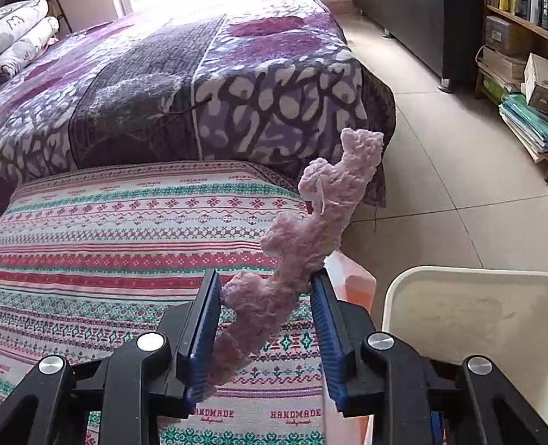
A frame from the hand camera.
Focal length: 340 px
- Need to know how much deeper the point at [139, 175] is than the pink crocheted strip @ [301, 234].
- 376 millimeters
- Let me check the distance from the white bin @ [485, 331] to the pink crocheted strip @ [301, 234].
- 385 millimeters
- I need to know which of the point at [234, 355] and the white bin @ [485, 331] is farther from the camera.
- The white bin @ [485, 331]
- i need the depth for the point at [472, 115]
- 944 millimeters
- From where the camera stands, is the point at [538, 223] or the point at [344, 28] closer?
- The point at [538, 223]
